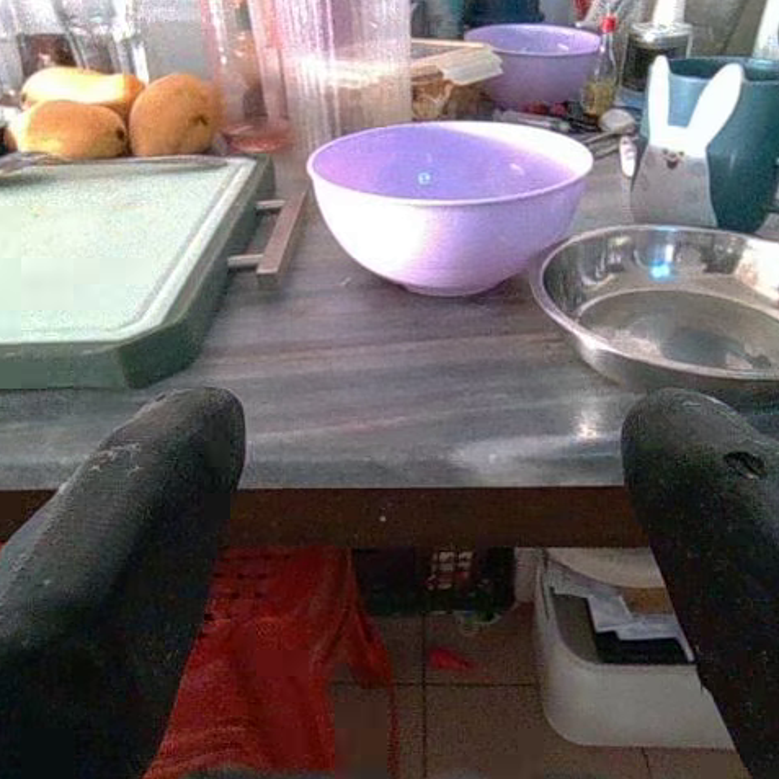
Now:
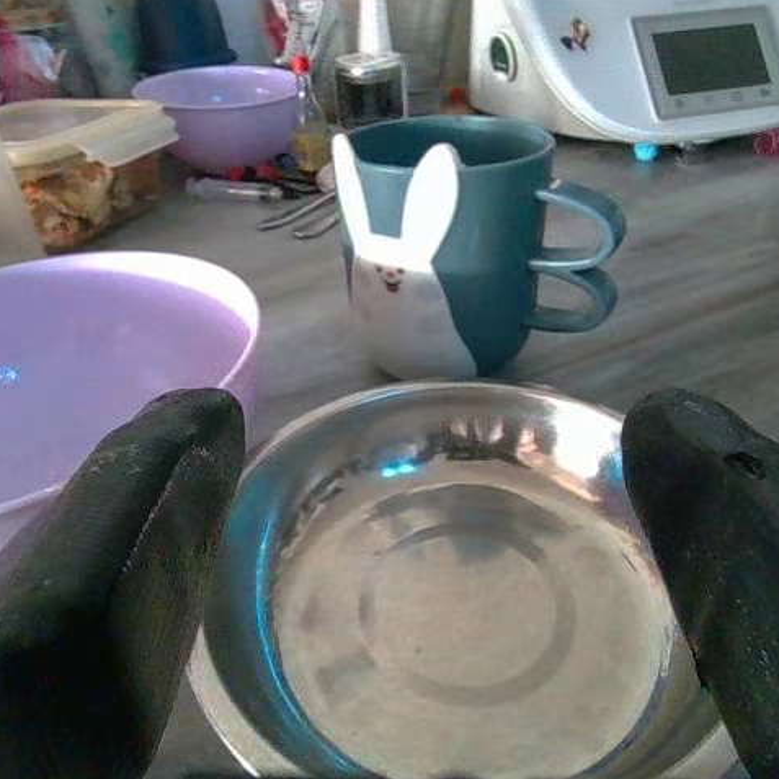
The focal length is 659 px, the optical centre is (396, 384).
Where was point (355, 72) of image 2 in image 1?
[646, 38]
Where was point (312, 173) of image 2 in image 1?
[595, 117]
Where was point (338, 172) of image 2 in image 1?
[653, 81]
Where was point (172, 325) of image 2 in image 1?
[516, 171]
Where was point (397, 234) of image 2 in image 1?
[686, 125]
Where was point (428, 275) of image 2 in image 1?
[701, 157]
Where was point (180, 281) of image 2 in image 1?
[528, 144]
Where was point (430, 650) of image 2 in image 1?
[660, 358]
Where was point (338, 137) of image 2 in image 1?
[658, 59]
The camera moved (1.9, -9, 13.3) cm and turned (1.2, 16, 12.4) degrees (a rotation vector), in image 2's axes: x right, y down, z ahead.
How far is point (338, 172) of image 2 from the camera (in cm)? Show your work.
Same point in image 1: (653, 81)
Lens distortion: small
With the camera's turn undone = (653, 81) rotated by (-1.2, -16, -12.4) degrees = (393, 87)
Shift in y = 87 - 172 = -85 px
Pixels from centre = 87 - 384 = -297 px
Depth = (focal length × move down - pixels from centre × move ahead) / shift = (659 × (-9) - (-297) × 13.3) / (-85) = (-5931 - (-3950.1)) / (-85) = -1980.9 / (-85) = 23.3 cm
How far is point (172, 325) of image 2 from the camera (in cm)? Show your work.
Same point in image 1: (516, 171)
Lens distortion: small
With the camera's turn undone = (516, 171) rotated by (-1.2, -16, -12.4) degrees = (285, 186)
Shift in y = 186 - 325 = -139 px
Pixels from centre = 186 - 384 = -198 px
Depth = (focal length × move down - pixels from centre × move ahead) / shift = (659 × (-9) - (-198) × 13.3) / (-139) = (-5931 - (-2633.4)) / (-139) = -3297.6 / (-139) = 23.7 cm
